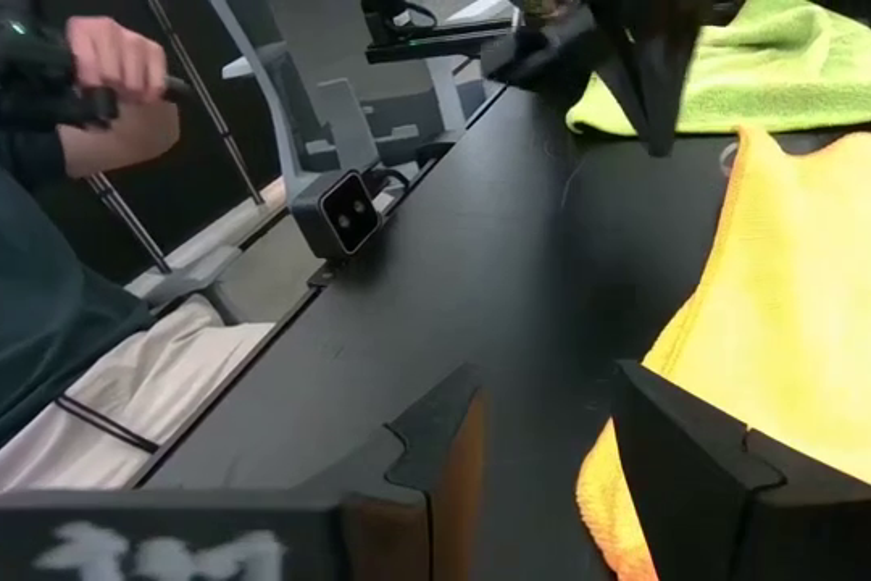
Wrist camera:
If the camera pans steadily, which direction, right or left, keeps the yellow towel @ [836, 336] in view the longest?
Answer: right
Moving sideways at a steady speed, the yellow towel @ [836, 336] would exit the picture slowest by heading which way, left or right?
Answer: left
